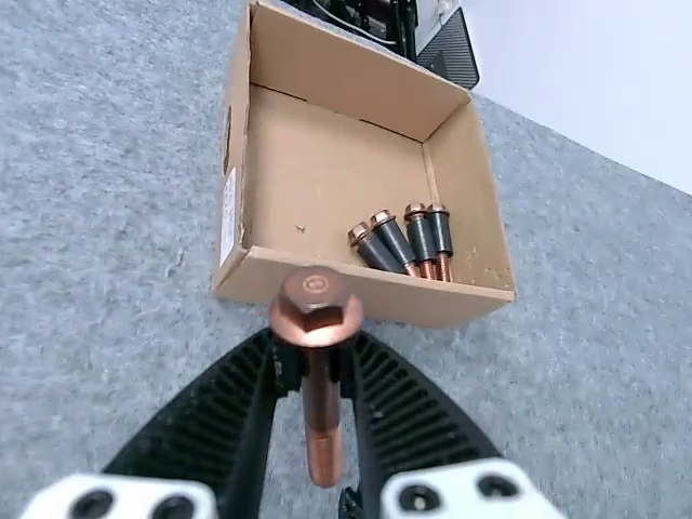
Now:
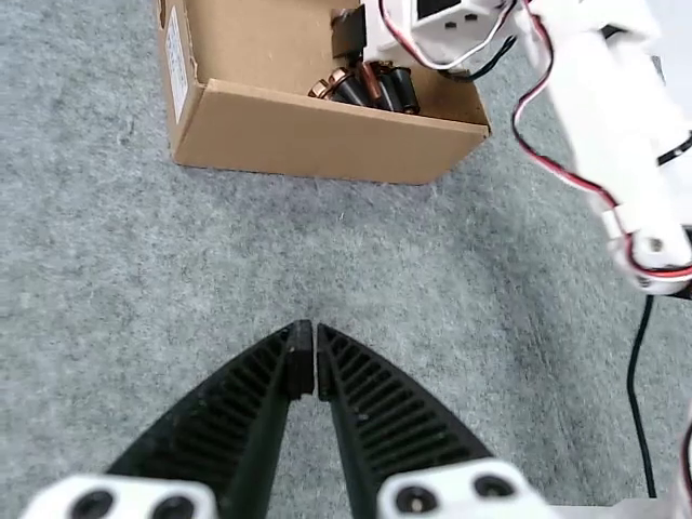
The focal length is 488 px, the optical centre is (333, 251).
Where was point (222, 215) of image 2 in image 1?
hidden
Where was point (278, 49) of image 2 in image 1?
[325, 186]
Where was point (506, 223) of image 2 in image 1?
[527, 374]
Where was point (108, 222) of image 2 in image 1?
[143, 350]
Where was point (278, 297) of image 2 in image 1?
[286, 439]
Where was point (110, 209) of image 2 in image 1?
[147, 337]
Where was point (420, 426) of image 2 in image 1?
on the gripper
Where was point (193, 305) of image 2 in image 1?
hidden
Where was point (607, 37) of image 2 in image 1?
moved
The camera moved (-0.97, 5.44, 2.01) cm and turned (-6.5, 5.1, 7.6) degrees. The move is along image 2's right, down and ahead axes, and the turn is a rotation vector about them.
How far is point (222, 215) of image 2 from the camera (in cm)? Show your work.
Same point in image 1: hidden, so can't triangulate
Depth by eye ≈ 27.7 cm
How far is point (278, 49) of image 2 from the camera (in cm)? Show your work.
Same point in image 1: (325, 186)
Lens distortion: small
Corrected for the turn = (325, 186) rotated by (6.5, -5.1, -7.6) degrees = (268, 133)
Parallax in y = 133 − 49 = 84 px
Pixels from centre = 133 − 251 = -118 px
Depth = (focal length × move down − pixels from centre × move ahead) ÷ parallax = (488 × 5.44 − (-118) × 2.01) ÷ 84 = (2654.72 − (-237.18)) ÷ 84 = 2891.9 ÷ 84 = 34.4 cm
